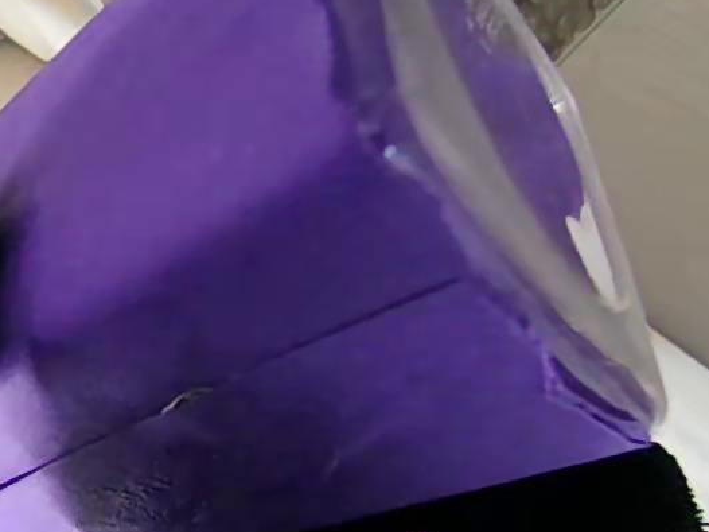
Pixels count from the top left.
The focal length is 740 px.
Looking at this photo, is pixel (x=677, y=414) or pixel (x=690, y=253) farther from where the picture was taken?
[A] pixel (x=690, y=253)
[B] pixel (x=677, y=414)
B
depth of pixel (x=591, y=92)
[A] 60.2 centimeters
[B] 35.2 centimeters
B
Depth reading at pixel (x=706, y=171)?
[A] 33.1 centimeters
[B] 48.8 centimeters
A
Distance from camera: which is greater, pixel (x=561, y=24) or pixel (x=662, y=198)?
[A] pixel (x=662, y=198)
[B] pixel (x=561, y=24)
A
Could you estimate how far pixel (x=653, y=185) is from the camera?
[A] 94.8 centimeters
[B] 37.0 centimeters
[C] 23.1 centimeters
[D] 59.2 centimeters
B
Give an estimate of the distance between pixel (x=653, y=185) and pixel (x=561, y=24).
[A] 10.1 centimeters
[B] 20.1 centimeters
B
